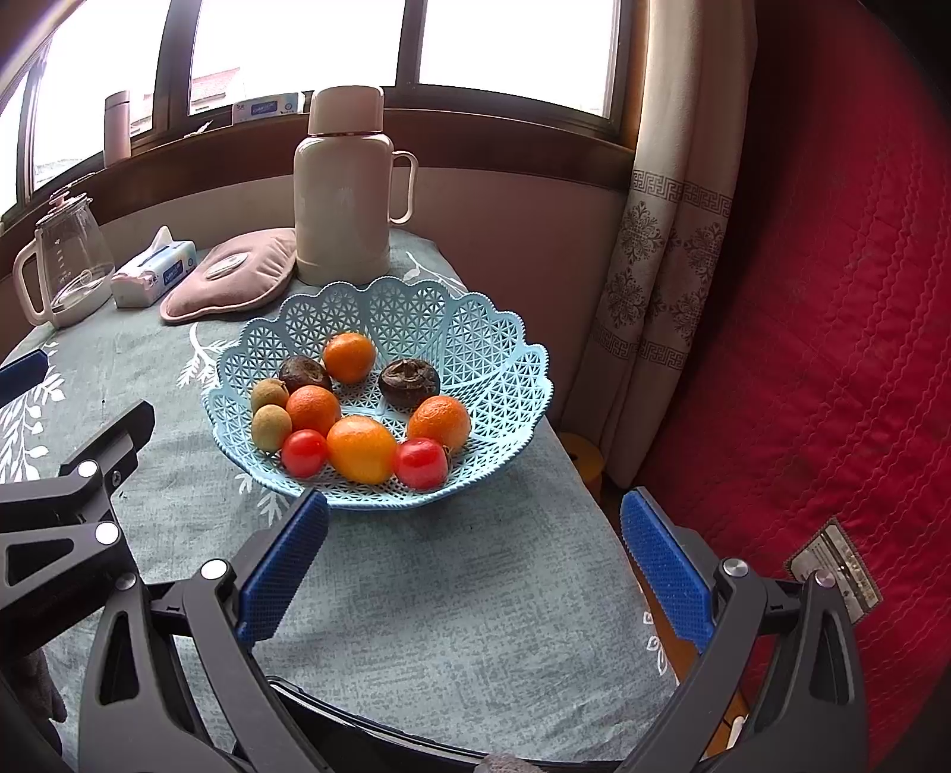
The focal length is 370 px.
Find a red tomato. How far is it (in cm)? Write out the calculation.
Location: (421, 462)
Endpoints: (393, 464), (448, 464)
Size in the image = 448 - 393 = 55 px
Real size ≈ 2.9 cm
Distance from the camera = focal length × real size / size in the image = 370 × 2.9 / 55 = 19.5 cm
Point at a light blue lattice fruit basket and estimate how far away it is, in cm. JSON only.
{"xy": [476, 347], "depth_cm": 28.1}
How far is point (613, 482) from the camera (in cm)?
104.8
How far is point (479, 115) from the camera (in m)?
0.542
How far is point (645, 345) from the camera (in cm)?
82.4
